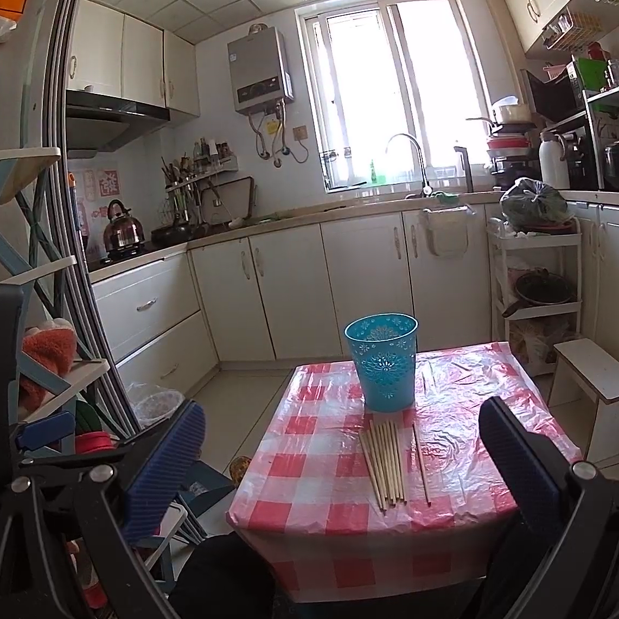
Which one would be bigger if you held them side by side, the kettle located at 122,233 or the teal basket located at 388,368?
[1] the teal basket [2] the kettle
Answer: 2
If someone slid the red-and-white checked plastic cloth located at 306,510 over to the kettle located at 122,233, would it travel up or down in the frame?
[1] down [2] up
Answer: 2
In camera-relative terms, what left/right, up/down and forward/back movement carries the teal basket located at 388,368 to the position of the kettle located at 122,233?
[1] right by 1.222 m; down by 0.500 m; forward by 0.856 m [2] right by 1.222 m; up by 0.500 m; forward by 0.856 m [3] left by 1.222 m; up by 0.500 m; forward by 0.856 m [4] left by 1.222 m; down by 0.500 m; forward by 0.856 m
Answer: 3
Relative to where the red-and-white checked plastic cloth located at 306,510 is, is the kettle located at 122,233 closer to the lens or farther from it?
[1] closer [2] farther
Answer: 2
which direction does the red-and-white checked plastic cloth located at 306,510 need to be dragged to reach the kettle located at 122,233, right or left?
[1] right [2] left
Answer: 2
